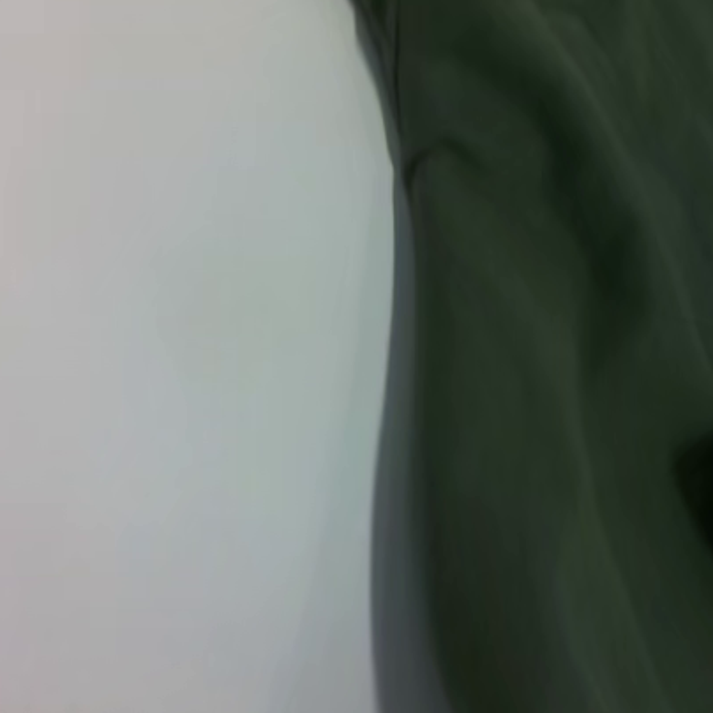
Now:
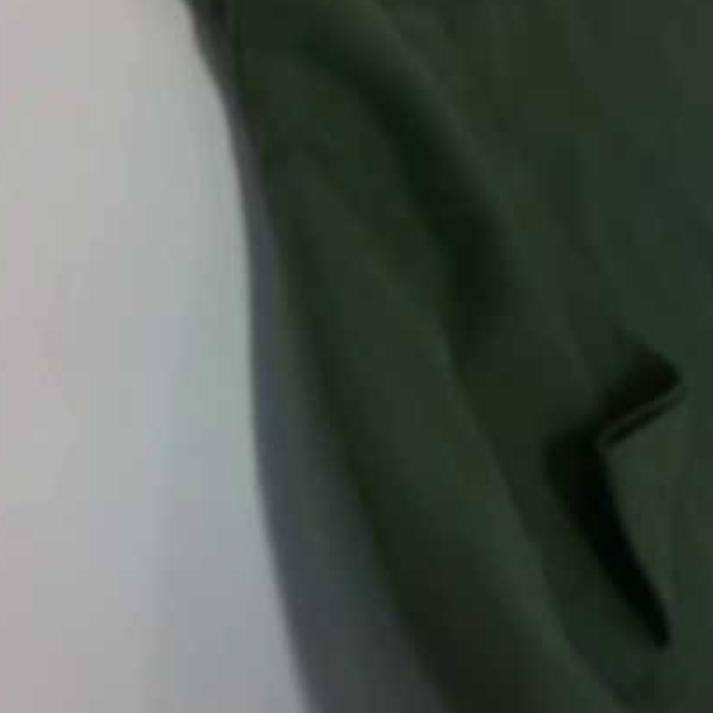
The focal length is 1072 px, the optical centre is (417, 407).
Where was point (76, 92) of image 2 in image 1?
[245, 86]
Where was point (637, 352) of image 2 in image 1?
out of view
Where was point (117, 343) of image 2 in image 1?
[275, 327]
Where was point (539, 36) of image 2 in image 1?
[677, 50]
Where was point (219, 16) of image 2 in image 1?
[379, 18]
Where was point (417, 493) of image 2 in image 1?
[553, 492]
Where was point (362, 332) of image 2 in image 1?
[505, 330]
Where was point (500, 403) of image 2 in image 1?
[633, 409]
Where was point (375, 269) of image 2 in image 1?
[518, 269]
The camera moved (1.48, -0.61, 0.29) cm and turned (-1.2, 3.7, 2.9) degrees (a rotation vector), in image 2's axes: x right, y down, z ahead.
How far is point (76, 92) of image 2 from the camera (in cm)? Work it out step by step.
Same point in image 1: (245, 86)
Lens distortion: small
With the camera's turn undone = (245, 86) rotated by (1.2, -3.7, -2.9) degrees = (155, 68)
Disparity in x = 155 - 76 = 79 px
Pixels from centre = 155 - 417 = -262 px
Depth = (focal length * move right - pixels from centre * move ahead) / disparity = (1072 * 1.48 - (-262) * 0.29) / 79 = (1586.56 - (-75.98)) / 79 = 1662.54 / 79 = 21.0 cm
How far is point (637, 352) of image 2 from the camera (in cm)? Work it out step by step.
Same point in image 1: out of view, so can't triangulate
Estimated depth: about 30.0 cm
